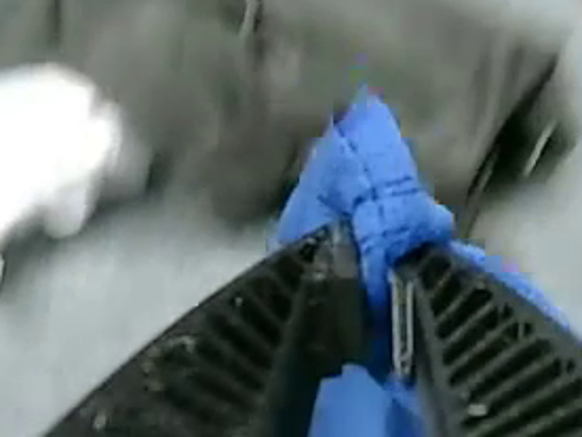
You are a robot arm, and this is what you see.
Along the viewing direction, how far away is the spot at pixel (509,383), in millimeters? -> 96 millimeters
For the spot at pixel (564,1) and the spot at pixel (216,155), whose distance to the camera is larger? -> the spot at pixel (564,1)
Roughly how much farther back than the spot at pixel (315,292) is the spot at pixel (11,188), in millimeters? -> 342 millimeters
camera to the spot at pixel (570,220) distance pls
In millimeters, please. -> 513 millimeters
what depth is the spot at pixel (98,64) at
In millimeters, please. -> 500 millimeters
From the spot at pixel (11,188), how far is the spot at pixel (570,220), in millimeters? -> 284 millimeters
